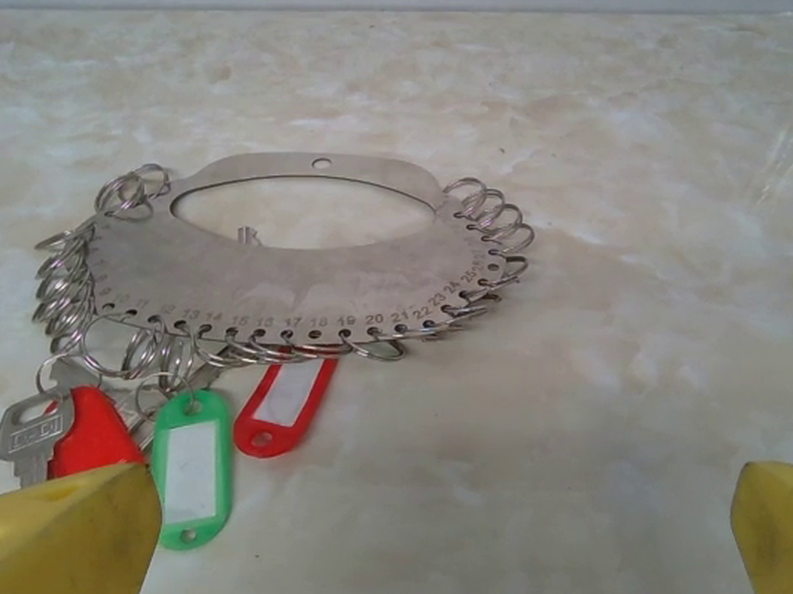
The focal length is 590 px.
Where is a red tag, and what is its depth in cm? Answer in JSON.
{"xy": [274, 420], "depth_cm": 18.9}
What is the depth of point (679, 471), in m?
0.181
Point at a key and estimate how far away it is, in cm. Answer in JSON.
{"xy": [26, 442], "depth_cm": 18.3}
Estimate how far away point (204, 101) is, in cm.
31.6
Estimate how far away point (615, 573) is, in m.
0.161
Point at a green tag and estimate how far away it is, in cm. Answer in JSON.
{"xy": [192, 428], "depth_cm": 18.6}
